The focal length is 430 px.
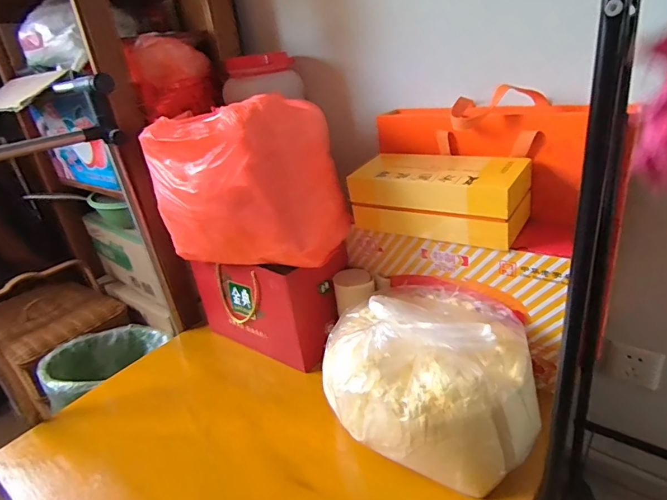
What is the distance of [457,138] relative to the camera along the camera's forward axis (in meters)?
0.727

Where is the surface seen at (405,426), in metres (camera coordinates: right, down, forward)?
(0.092, 0.224, 0.537)

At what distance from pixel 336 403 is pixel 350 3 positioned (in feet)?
2.530

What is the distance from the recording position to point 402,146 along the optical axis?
79.0 centimetres

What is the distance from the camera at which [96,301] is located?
1.298 m

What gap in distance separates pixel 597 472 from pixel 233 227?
0.763m

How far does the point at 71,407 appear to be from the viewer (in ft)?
2.756

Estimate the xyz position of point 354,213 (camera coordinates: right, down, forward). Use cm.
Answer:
(4.0, -6.6, 77.3)

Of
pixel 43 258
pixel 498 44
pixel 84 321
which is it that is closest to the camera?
pixel 498 44

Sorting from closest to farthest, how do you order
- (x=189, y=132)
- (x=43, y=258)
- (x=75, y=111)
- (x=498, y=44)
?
(x=189, y=132) → (x=498, y=44) → (x=75, y=111) → (x=43, y=258)

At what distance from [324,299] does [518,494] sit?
0.440 meters

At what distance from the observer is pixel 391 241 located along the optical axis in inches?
29.61

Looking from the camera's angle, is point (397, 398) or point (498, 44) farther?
point (498, 44)

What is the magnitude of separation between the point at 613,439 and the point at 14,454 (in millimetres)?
1046

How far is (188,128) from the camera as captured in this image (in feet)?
2.216

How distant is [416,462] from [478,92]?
2.128 feet

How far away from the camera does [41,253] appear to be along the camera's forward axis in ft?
4.495

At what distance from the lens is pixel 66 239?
138.6 centimetres

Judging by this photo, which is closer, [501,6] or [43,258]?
[501,6]

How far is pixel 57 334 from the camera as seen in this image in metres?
1.161

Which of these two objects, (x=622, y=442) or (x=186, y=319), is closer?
(x=622, y=442)

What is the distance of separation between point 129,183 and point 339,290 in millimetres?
480

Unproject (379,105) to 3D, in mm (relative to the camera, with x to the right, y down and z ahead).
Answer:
(103, -317, 932)
